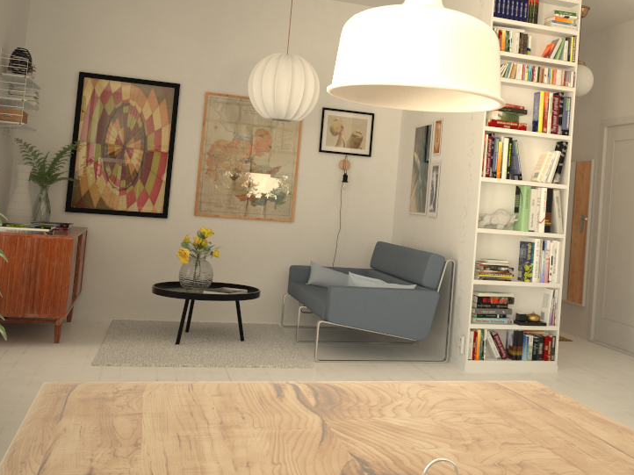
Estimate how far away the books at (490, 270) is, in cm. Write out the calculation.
Edge pixels: (475, 271), (509, 271)
True size: about 24.1 cm
Size in the image = 509 - 475 = 34 px
Focal length: about 780 px
Depth = focal length * true size / size in the image = 780 * 24.1 / 34 = 552.9 cm
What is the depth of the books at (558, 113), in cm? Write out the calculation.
Edge pixels: (558, 93), (557, 134)
True size: about 30.2 cm
Size in the image = sqrt((558 - 557)^2 + (134 - 93)^2) = 41 px
Depth = focal length * true size / size in the image = 780 * 30.2 / 41 = 574.5 cm
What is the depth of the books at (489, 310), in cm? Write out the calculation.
Edge pixels: (471, 311), (512, 311)
True size: about 28.6 cm
Size in the image = 512 - 471 = 41 px
Depth = focal length * true size / size in the image = 780 * 28.6 / 41 = 544.1 cm
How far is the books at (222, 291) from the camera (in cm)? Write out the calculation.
Edge pixels: (203, 290), (247, 290)
True size: about 31.7 cm
Size in the image = 247 - 203 = 44 px
Depth = focal length * true size / size in the image = 780 * 31.7 / 44 = 562.0 cm
